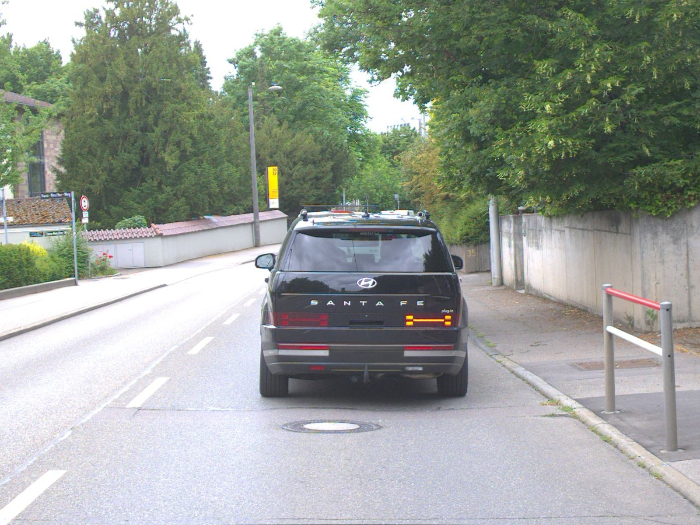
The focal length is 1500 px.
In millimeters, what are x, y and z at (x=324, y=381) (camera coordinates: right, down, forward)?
(-217, 993, 12595)

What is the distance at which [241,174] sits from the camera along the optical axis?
252ft

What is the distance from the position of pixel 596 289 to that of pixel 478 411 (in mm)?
10479

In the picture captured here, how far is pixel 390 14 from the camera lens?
22904 mm

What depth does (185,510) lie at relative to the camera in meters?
8.40

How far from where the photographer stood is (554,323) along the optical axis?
22.4 m

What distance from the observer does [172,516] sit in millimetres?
8361

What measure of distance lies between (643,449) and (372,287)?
293cm

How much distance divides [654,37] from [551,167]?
2152 mm

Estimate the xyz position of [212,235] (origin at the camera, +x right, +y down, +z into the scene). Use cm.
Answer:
(-668, -131, 7291)

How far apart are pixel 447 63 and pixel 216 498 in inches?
606

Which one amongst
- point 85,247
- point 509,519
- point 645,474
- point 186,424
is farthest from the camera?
point 85,247

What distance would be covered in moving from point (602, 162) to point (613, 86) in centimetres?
93

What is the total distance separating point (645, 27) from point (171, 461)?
1146 cm

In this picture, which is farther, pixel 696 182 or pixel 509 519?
pixel 696 182

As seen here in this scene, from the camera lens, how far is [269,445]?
10875mm

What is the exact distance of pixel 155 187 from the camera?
237 ft

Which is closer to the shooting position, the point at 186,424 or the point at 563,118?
the point at 186,424

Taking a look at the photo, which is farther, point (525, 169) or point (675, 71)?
point (525, 169)

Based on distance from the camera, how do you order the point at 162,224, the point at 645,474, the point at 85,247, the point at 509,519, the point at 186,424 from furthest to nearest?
1. the point at 162,224
2. the point at 85,247
3. the point at 186,424
4. the point at 645,474
5. the point at 509,519

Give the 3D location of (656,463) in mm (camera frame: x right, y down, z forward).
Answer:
(2000, 1308, 9820)

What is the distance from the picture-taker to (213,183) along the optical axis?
73315 mm

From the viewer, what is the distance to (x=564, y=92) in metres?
18.5
